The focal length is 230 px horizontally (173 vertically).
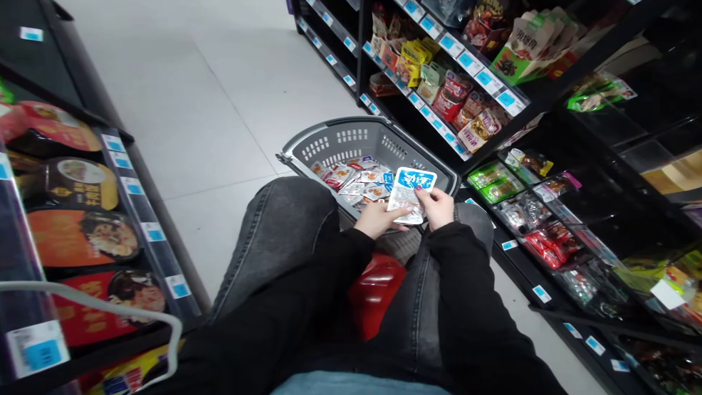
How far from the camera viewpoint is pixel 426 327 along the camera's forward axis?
1.068 feet

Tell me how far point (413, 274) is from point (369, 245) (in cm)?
11.6

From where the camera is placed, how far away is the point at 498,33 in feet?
1.33

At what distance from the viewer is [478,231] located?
0.36 m

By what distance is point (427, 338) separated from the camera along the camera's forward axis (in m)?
0.32

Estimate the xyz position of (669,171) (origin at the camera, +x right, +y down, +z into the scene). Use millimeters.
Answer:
(611, -66, 260)

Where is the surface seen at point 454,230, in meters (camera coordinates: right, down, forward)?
(0.157, 0.071, 0.333)

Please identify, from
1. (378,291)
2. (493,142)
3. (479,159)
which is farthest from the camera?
(479,159)

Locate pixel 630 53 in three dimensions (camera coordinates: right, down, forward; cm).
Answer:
(58.6, -42.3, 30.2)

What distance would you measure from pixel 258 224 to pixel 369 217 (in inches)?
6.10

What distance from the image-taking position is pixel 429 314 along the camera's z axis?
1.089 feet

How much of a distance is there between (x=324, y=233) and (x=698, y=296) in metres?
0.91

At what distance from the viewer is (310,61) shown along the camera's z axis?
1.37 metres

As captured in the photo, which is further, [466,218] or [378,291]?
[378,291]

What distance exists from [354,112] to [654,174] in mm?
1273

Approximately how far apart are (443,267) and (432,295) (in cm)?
6.0

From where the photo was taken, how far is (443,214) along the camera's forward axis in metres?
0.35

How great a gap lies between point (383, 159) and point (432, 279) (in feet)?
2.37

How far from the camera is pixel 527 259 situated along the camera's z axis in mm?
794

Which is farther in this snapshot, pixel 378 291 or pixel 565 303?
pixel 565 303

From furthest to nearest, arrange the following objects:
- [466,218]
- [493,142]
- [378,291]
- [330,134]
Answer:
1. [330,134]
2. [493,142]
3. [378,291]
4. [466,218]

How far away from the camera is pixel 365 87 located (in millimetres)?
1108

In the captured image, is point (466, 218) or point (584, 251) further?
point (584, 251)
